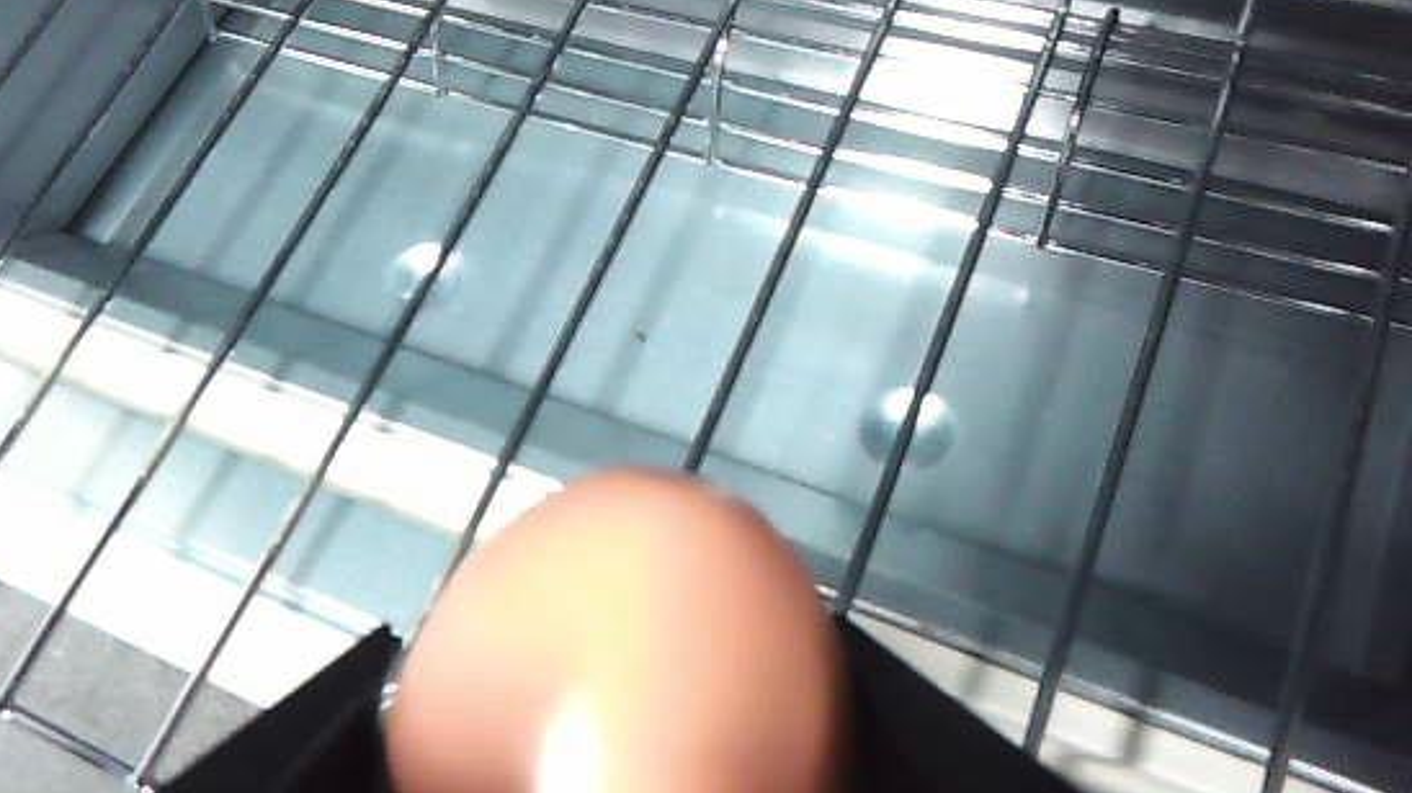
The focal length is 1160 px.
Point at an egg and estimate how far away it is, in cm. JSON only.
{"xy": [619, 768], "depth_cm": 8.4}
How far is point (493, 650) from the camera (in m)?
0.091
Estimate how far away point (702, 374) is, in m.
0.212
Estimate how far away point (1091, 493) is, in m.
0.191
